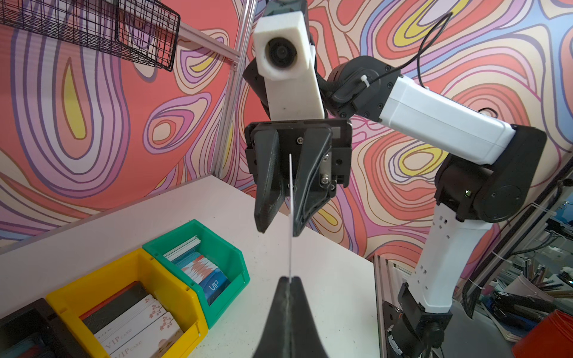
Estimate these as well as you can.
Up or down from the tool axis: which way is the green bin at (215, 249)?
Shift down.
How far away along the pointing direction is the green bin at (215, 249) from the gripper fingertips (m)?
Still 0.275 metres.
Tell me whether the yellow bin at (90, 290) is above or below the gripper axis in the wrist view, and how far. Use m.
Looks like 0.197 metres down.
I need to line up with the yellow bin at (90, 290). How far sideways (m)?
0.304 metres to the left, more or less.
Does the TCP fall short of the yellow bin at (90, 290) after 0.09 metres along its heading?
yes
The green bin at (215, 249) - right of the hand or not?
no
